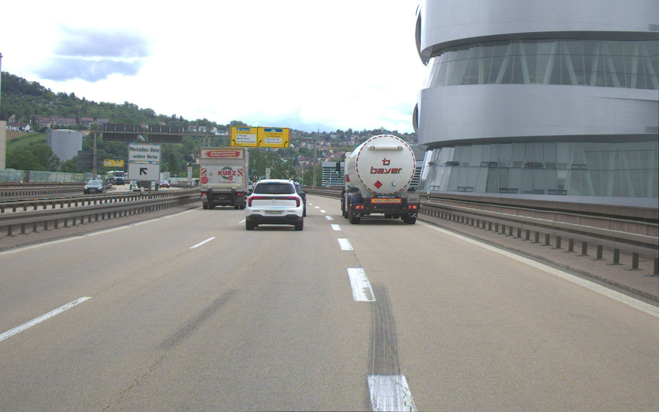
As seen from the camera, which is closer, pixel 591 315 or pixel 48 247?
pixel 591 315

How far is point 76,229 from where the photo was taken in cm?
3467

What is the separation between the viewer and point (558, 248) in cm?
2756

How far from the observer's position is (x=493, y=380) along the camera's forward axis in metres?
9.40

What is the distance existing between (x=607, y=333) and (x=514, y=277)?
711 centimetres

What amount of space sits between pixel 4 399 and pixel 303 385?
2.22 meters

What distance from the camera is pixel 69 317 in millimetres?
13291

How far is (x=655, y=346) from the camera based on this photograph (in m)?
11.4

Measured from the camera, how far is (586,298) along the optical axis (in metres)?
16.0

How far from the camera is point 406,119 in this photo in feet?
142

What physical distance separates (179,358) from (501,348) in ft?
10.1

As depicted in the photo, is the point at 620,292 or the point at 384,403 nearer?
the point at 384,403

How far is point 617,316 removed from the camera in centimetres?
1402

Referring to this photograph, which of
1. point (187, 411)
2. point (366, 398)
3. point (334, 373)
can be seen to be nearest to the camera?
point (187, 411)

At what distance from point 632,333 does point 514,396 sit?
13.4 ft

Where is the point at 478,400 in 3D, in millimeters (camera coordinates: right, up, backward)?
(1091, -1424, -8500)

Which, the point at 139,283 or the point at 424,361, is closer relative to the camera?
the point at 424,361

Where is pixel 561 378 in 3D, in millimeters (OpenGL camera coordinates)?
(1894, -1420, -9517)

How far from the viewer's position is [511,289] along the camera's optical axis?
17340 millimetres

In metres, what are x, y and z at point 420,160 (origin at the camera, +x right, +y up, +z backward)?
(3.45, 1.50, -43.21)

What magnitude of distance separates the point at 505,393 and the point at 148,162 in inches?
2001

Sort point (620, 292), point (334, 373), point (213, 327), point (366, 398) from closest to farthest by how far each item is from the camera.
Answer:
point (366, 398) < point (334, 373) < point (213, 327) < point (620, 292)

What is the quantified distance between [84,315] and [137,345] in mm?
2515
